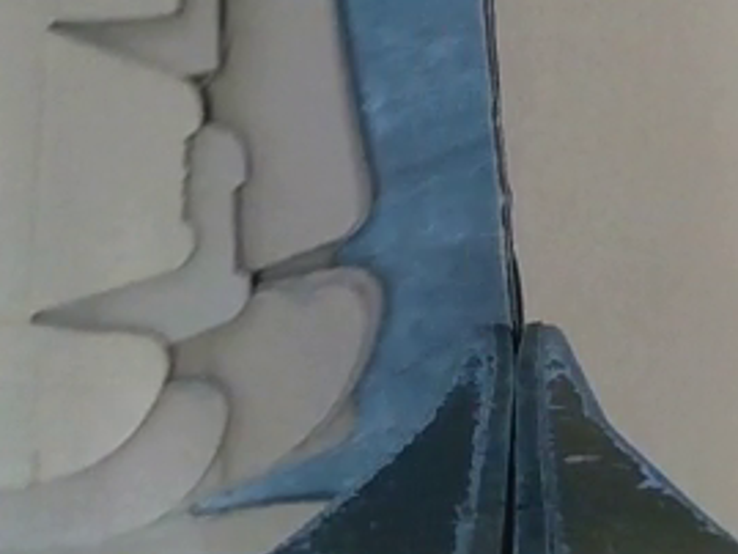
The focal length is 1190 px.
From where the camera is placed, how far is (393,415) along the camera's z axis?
400mm

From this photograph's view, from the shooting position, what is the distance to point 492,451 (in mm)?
101

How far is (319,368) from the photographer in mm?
371

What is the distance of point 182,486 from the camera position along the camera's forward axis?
0.370 metres

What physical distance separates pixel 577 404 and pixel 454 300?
29.3cm

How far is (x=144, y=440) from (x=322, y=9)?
145 millimetres

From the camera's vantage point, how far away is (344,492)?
398mm

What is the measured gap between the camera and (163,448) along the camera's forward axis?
14.62 inches

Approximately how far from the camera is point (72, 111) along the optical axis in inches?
14.73

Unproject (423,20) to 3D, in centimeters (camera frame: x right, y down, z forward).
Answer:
(2.1, -9.1, 41.6)

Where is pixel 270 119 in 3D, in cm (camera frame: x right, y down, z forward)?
(-3.0, -5.1, 38.4)

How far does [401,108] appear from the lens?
413 millimetres

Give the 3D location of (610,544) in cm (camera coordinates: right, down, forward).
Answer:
(1.7, 1.8, 8.0)

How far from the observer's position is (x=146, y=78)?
14.75 inches
